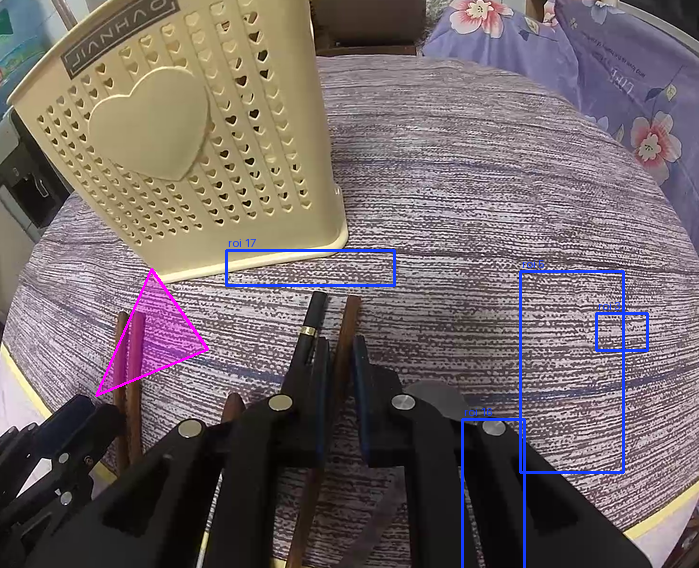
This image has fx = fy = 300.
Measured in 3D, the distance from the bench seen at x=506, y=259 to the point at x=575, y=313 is 2.0 inches.
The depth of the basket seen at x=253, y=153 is 4.1 inches.
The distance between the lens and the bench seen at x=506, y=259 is 5.8 inches.
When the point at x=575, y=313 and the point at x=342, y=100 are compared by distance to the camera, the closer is the point at x=575, y=313.
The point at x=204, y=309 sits 6.0 inches from the camera.
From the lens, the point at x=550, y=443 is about 3.7 inches away.
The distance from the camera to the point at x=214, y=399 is 4.9 inches.
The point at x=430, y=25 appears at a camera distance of 16.6 inches.
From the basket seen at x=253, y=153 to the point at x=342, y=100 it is 8.9 inches.
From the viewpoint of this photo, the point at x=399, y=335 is 5.3 inches away.
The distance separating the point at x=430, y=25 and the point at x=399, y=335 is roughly 25.6 inches.
